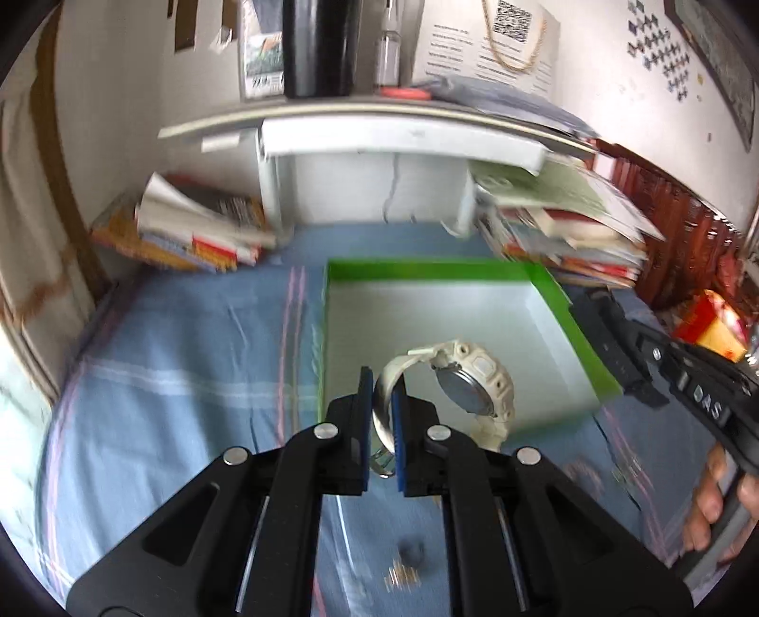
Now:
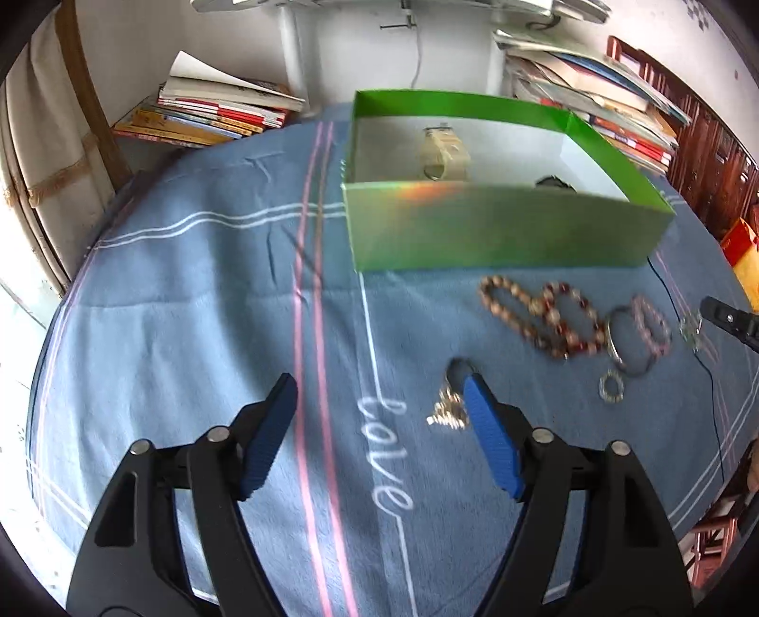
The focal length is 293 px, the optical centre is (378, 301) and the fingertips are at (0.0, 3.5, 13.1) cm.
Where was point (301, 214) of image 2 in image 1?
[279, 404]
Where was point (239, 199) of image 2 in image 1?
[218, 360]
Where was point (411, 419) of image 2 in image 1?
[375, 579]
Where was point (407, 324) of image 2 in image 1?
[370, 512]
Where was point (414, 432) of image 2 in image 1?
[378, 589]
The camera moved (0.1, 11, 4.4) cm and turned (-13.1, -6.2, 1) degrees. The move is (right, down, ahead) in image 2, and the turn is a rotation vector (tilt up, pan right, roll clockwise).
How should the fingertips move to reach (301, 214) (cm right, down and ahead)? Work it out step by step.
Same point in image 1: (279, 404)
Lens distortion: too large to triangulate
Estimated depth ≈ 24.6 cm
Right of the camera ≈ -6.9 cm
Down from the camera ≈ -7.7 cm
Offset = (right, down, depth) - fingertips = (-6.9, -7.7, 24.6) - (0.0, 3.5, 13.1) = (-6.9, -11.2, 11.5) cm
Between the fingers? no
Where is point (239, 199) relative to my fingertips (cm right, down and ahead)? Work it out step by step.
Same point in image 1: (218, 360)
Lens distortion: too large to triangulate
Estimated depth ≈ 27.1 cm
Right of the camera ≈ -14.7 cm
Down from the camera ≈ -10.8 cm
Offset = (right, down, depth) - fingertips = (-14.7, -10.8, 27.1) - (0.0, 3.5, 13.1) = (-14.7, -14.3, 14.0) cm
Between the fingers? no
